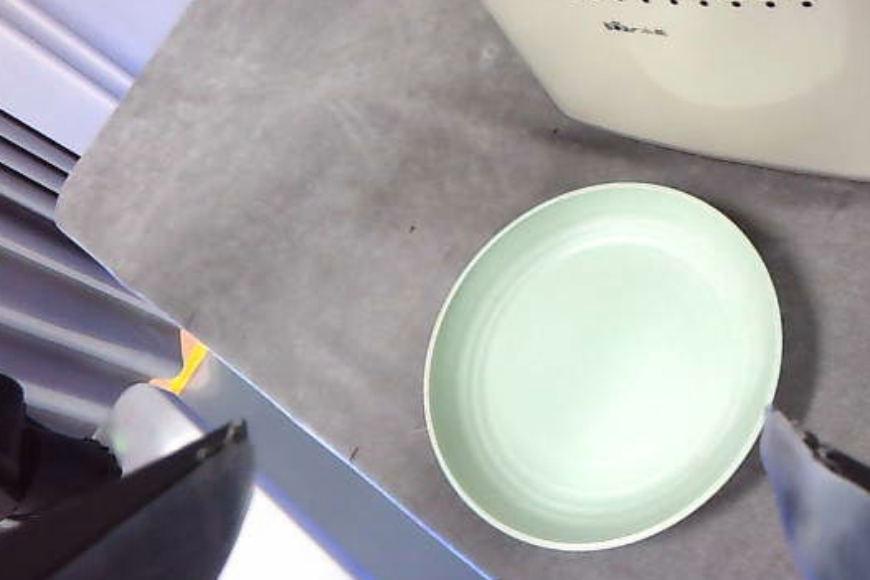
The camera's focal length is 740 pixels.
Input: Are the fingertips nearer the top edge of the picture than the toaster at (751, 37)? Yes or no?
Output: No.
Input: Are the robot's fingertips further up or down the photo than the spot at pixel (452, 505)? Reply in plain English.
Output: The robot's fingertips are further up in the photo.
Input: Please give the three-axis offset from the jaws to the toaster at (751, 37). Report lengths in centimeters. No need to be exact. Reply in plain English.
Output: From the current fingertip position, the toaster at (751, 37) is reached by moving 9 cm to the right, 6 cm up and 19 cm forward.
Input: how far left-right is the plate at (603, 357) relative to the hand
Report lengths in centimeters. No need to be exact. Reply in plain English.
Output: The TCP must translate sideways to align with the plate at (603, 357), by 5 cm to the right.
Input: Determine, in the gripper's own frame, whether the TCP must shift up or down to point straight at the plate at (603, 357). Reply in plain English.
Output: In the end effector's frame, the vertical direction toward the plate at (603, 357) is down.
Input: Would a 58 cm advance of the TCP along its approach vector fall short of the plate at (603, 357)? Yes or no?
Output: No
